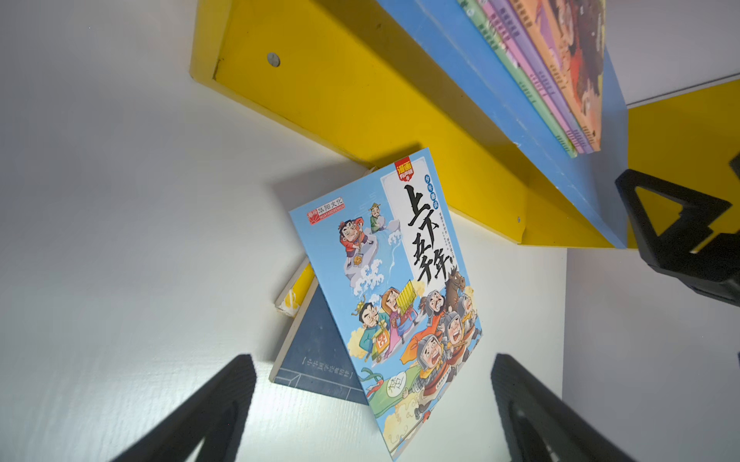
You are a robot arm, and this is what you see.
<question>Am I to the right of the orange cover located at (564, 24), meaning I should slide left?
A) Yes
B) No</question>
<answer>B) No</answer>
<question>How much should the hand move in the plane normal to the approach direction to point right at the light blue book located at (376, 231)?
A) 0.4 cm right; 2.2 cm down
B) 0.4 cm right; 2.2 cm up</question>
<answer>A) 0.4 cm right; 2.2 cm down</answer>
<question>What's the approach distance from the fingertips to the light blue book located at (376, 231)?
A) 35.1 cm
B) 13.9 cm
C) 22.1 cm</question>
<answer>B) 13.9 cm</answer>
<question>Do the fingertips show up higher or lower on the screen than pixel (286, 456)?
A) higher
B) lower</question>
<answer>A) higher</answer>
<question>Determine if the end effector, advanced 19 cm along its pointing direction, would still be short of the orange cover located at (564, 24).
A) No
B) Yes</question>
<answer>A) No</answer>
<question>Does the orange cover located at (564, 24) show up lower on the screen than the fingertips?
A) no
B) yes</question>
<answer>A) no</answer>
